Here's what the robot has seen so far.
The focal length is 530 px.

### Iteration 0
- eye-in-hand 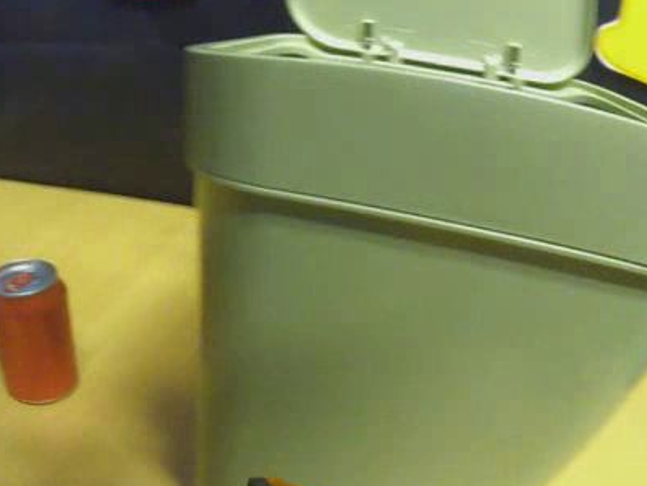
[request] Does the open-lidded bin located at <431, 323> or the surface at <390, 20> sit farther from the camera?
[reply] I'd go with the surface at <390, 20>.
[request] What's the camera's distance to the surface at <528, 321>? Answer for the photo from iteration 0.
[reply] I'd estimate 16.9 centimetres.
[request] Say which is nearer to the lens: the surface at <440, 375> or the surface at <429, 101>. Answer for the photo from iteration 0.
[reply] I'd say the surface at <429, 101>.

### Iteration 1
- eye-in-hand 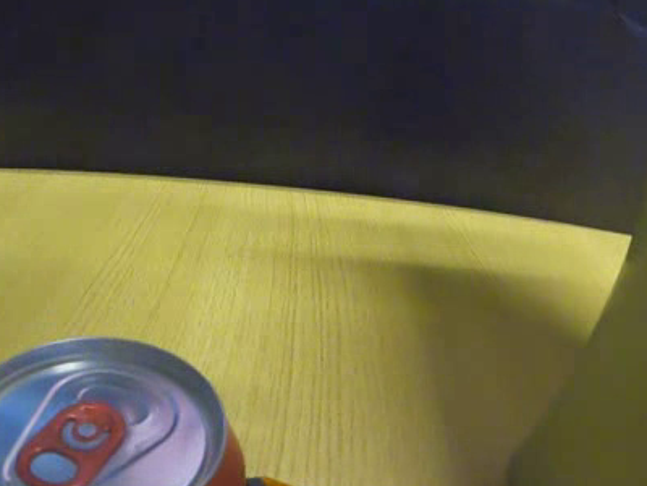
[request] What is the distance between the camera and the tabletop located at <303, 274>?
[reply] That's 36.2 centimetres.
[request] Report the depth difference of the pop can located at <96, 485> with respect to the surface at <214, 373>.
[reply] Looks like -18.2 centimetres.

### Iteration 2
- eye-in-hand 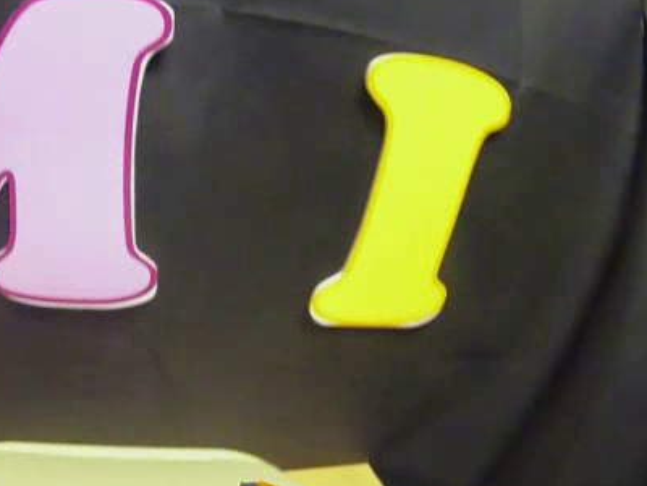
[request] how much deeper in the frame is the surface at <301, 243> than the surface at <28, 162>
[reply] 12.0 centimetres behind.
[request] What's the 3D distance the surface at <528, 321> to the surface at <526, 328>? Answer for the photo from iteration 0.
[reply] Roughly 0.3 centimetres.
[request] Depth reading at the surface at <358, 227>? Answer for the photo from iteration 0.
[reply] Roughly 16.5 centimetres from the viewpoint.
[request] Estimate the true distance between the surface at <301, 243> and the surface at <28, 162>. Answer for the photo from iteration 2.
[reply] Roughly 24.7 centimetres in a straight line.
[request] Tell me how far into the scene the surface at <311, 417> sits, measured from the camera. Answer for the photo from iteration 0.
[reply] It's roughly 20.9 centimetres from the lens.
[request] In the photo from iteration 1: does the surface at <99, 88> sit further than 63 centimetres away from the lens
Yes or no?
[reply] No
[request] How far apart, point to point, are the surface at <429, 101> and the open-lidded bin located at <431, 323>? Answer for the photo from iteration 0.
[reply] That's roughly 8.1 centimetres.
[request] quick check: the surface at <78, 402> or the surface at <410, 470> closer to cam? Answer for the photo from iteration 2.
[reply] The surface at <78, 402> is nearer.
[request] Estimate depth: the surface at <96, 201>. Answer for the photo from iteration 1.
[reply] Its depth is about 41.4 centimetres.
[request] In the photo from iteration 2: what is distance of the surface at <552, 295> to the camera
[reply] 62.5 centimetres, roughly.
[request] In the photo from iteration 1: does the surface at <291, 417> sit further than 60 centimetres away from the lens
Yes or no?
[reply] No
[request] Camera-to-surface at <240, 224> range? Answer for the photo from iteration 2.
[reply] Estimated at 44.1 centimetres.
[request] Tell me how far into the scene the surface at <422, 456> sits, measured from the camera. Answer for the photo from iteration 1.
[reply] About 23.3 centimetres.
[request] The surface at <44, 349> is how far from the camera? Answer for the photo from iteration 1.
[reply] It's roughly 9.6 centimetres from the lens.
